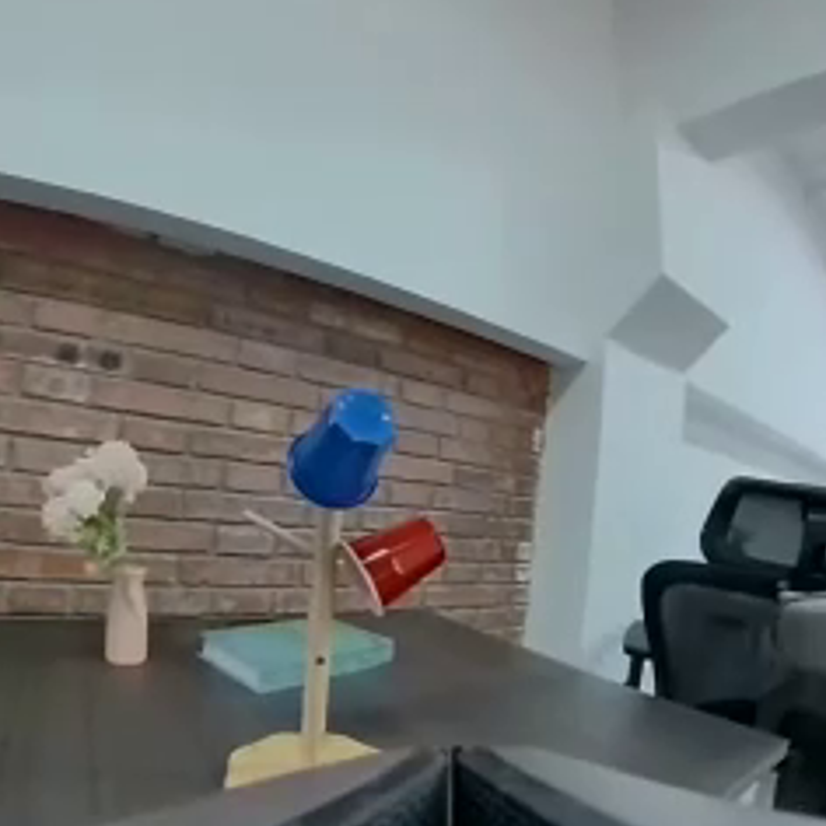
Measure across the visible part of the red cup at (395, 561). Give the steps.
Real size ~ 7.7 cm
Opposite edges: (362, 576), (443, 542)
Apparent size = sqrt((443 - 362)**2 + (576 - 542)**2) = 88 px
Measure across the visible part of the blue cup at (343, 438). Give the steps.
Real size ~ 9.3 cm
Opposite edges: (318, 505), (362, 390)
Apparent size = sqrt((362 - 318)**2 + (505 - 390)**2) = 123 px
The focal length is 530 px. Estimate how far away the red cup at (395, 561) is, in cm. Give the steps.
Depth = focal length * real size / apparent size = 530 * 7.7 / 88 = 46.4 cm
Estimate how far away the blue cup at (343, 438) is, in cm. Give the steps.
Depth = focal length * real size / apparent size = 530 * 9.3 / 123 = 40.1 cm
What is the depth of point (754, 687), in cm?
81.8
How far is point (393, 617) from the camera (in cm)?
110.3
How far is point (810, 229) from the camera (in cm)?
257.2
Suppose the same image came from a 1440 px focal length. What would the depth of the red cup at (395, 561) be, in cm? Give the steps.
Depth = focal length * real size / apparent size = 1440 * 7.7 / 88 = 126.0 cm
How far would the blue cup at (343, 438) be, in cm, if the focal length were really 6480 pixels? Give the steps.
Depth = focal length * real size / apparent size = 6480 * 9.3 / 123 = 490.0 cm
